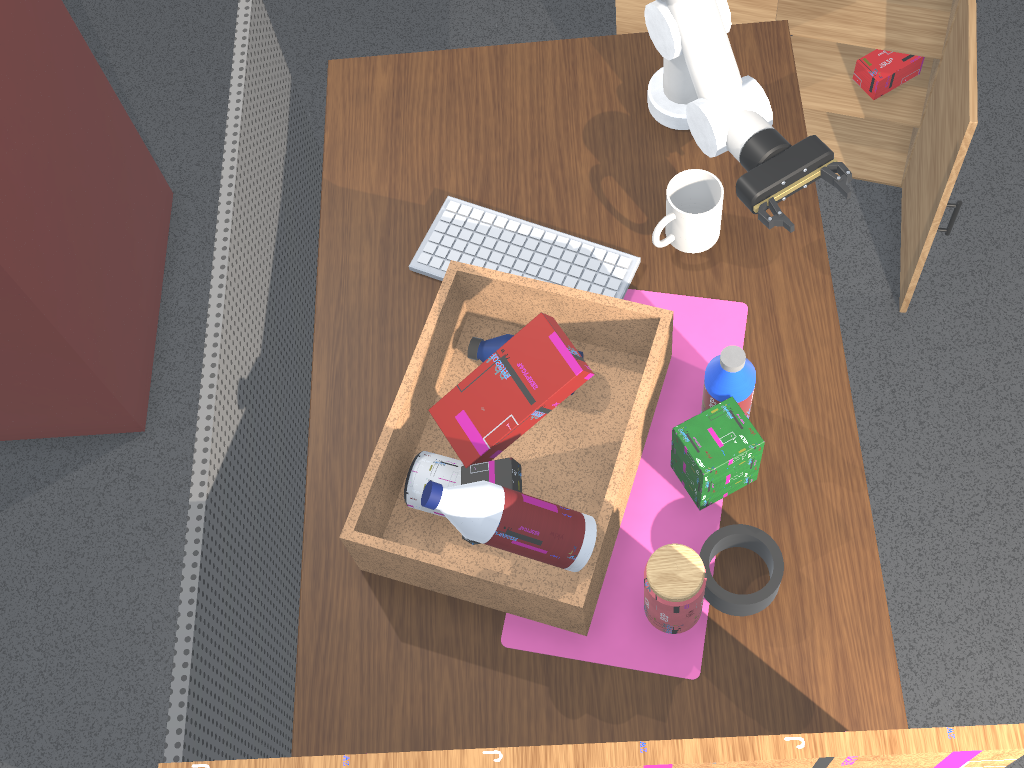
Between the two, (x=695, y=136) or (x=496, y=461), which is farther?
(x=695, y=136)

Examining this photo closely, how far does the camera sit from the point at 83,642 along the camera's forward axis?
2534mm

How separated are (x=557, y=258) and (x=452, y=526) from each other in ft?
1.357

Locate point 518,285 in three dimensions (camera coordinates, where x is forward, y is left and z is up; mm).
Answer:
(1591, -8, 127)

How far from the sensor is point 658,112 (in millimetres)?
1812

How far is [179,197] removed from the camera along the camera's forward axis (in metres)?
3.029

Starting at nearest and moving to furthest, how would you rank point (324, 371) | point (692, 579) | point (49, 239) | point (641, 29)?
point (692, 579)
point (324, 371)
point (49, 239)
point (641, 29)

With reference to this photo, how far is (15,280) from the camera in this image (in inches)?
85.62

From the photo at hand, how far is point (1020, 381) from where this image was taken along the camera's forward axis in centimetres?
259.7

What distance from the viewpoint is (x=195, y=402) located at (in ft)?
9.069

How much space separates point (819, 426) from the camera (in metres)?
1.591

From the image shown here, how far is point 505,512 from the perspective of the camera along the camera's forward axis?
4.471 ft

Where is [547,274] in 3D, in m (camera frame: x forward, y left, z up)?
(1.713, -0.049, 0.152)

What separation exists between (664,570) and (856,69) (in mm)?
1686

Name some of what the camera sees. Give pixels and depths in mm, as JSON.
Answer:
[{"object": "bottle", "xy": [516, 522], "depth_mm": 1367}]

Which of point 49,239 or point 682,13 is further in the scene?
point 49,239

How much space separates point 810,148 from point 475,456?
1.978 feet

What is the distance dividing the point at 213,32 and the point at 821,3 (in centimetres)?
161.1
